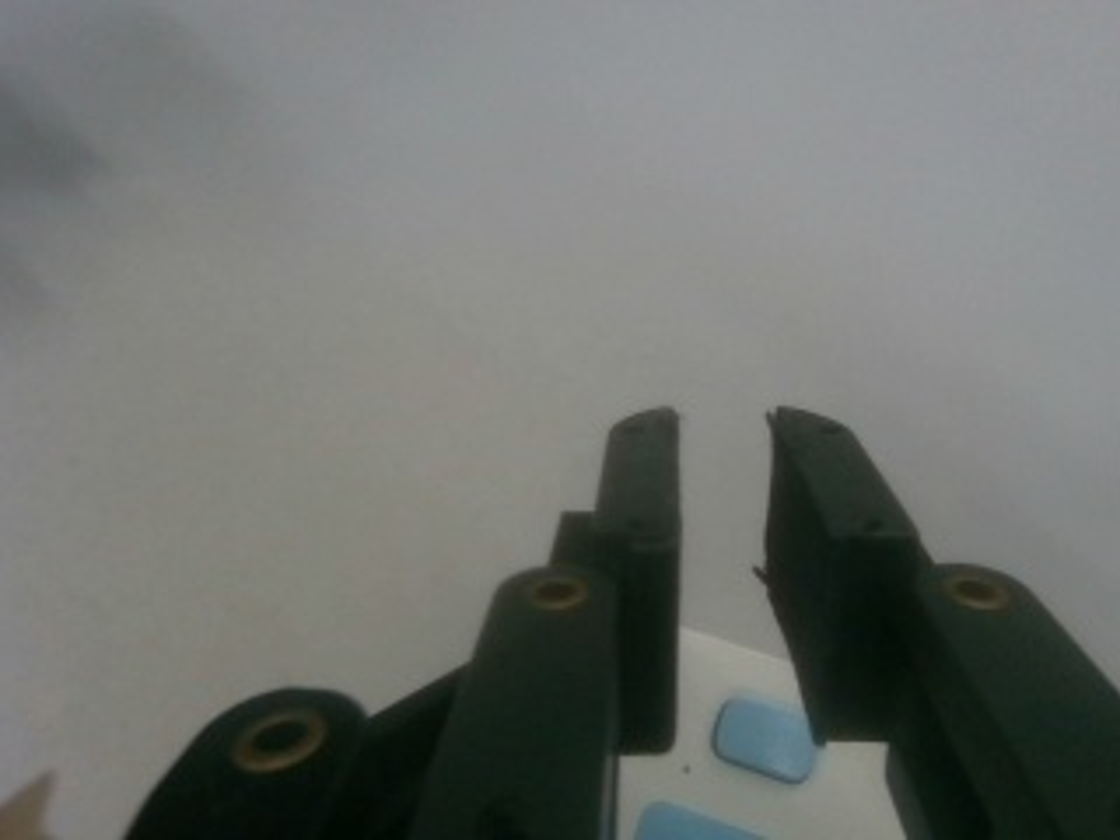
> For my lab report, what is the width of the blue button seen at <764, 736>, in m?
0.012 metres
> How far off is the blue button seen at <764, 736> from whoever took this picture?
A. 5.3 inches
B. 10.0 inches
A
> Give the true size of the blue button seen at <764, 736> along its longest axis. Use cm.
1.8 centimetres
